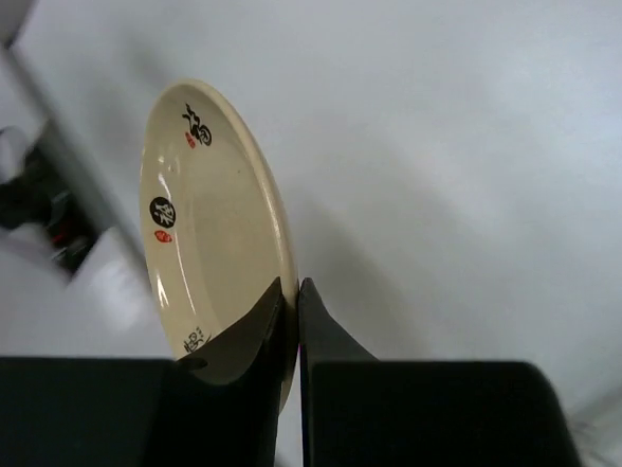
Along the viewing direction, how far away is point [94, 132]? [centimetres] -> 56.1 cm.
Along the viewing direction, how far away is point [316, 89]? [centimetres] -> 41.2 cm.
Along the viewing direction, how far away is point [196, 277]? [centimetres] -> 23.4 cm.
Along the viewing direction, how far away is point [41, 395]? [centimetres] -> 3.2 cm.
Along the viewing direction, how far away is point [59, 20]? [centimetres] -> 58.9 cm.
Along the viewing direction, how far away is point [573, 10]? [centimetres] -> 31.4 cm.
